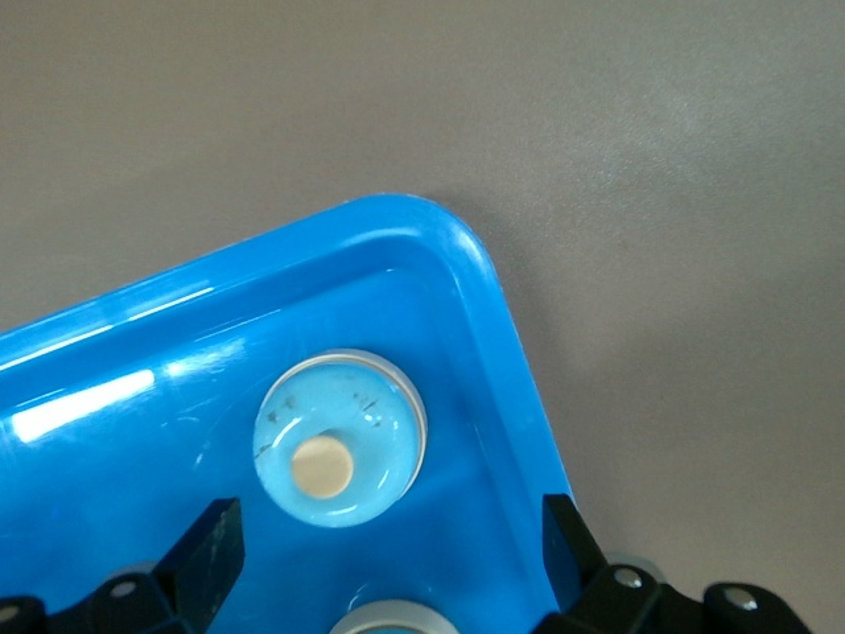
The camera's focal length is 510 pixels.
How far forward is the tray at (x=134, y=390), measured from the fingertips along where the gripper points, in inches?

1.7 in.

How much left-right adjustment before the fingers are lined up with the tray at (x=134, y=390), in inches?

4.2 in to the left.

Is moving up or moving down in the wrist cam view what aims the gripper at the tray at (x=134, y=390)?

Up.

